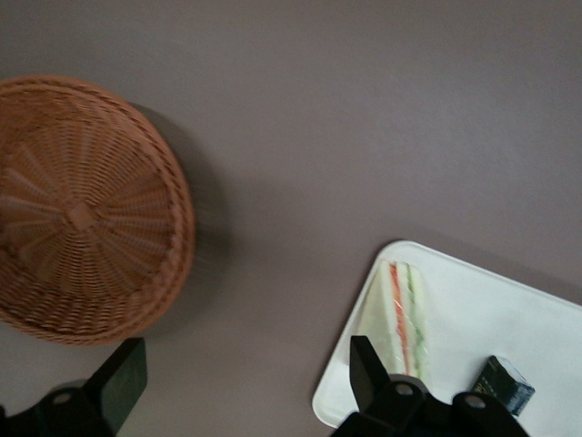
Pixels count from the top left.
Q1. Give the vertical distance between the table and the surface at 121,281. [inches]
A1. It's 0.7 inches up.

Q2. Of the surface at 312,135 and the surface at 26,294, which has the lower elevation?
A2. The surface at 312,135 is lower.

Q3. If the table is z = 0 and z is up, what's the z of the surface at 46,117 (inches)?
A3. Its height is 0.8 inches.

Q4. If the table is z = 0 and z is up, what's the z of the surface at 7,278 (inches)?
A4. It's 1.1 inches up.

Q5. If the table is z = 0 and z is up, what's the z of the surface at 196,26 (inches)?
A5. It's 0.0 inches up.

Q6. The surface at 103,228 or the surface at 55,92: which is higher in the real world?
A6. It's the surface at 55,92.

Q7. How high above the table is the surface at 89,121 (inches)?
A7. Its height is 0.7 inches.

